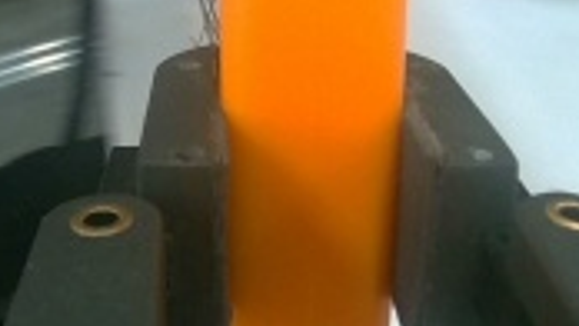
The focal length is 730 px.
As seen in the photo, which lies farther from the camera: the spot at (417, 311) or the spot at (24, 94)?
The spot at (24, 94)
Calculate the distance from the spot at (244, 234) to the spot at (474, 171). Give it in meters.
About 0.027 m
Could you estimate how far the spot at (450, 314) is from the camera (meters)?
About 0.082 m
Could you estimate how far the spot at (244, 234) is from the camera (meters)?
About 0.084 m
Next, the distance between the spot at (417, 311) and the spot at (450, 314). Give it in meters.
About 0.004 m
For this image, determine the depth of the spot at (424, 317). Give it in meters.
About 0.082 m
Along the viewing direction, how far away is the spot at (474, 171) (meters)?
About 0.075 m
Estimate the distance between the camera and the spot at (211, 301). Give it in meters.
About 0.077 m
